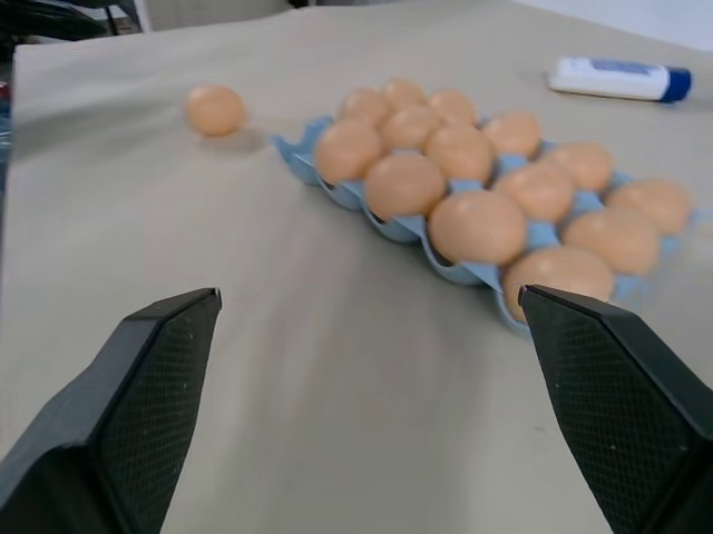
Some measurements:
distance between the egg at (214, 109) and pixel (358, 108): 12.8 cm.
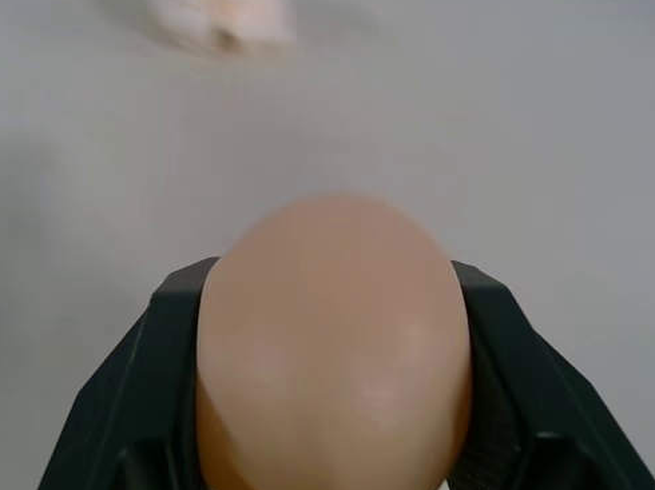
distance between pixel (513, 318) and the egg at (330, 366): 2.7 cm.
